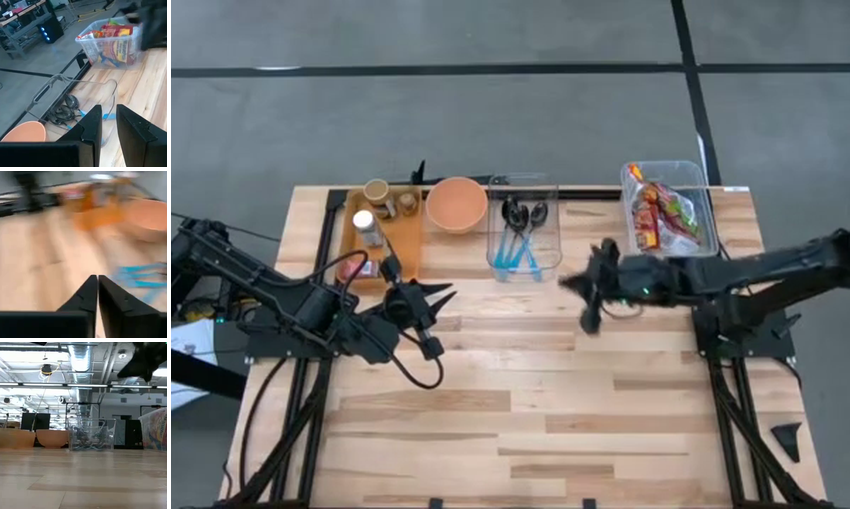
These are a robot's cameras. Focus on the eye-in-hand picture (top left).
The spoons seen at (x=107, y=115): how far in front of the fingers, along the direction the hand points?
30.3cm
